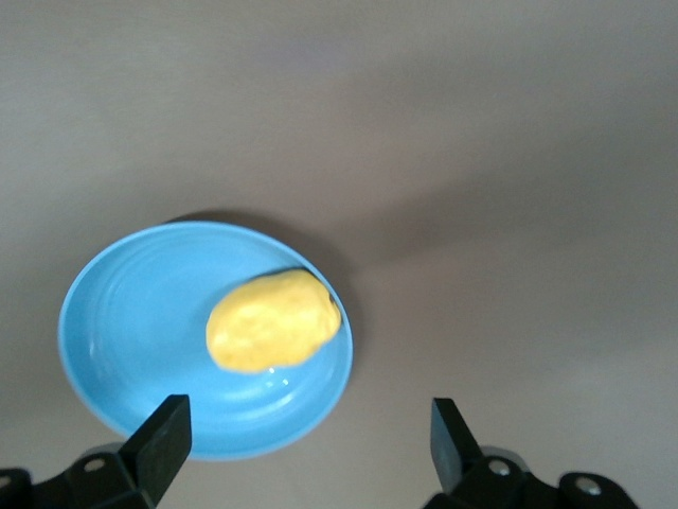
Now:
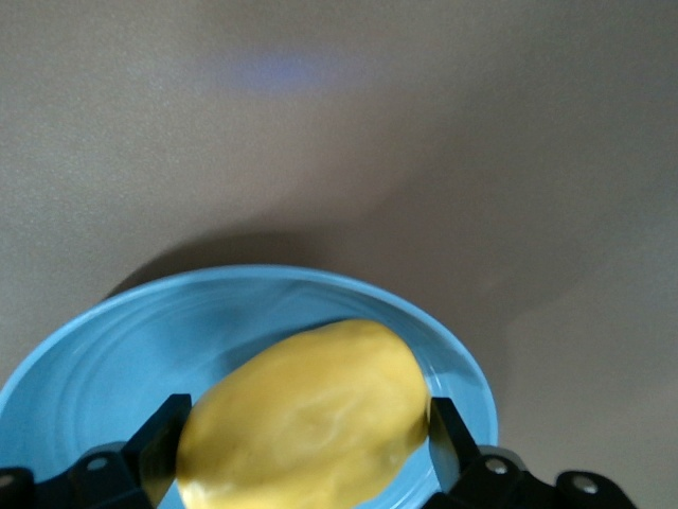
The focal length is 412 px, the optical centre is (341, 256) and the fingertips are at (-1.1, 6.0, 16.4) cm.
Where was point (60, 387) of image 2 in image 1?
[108, 277]
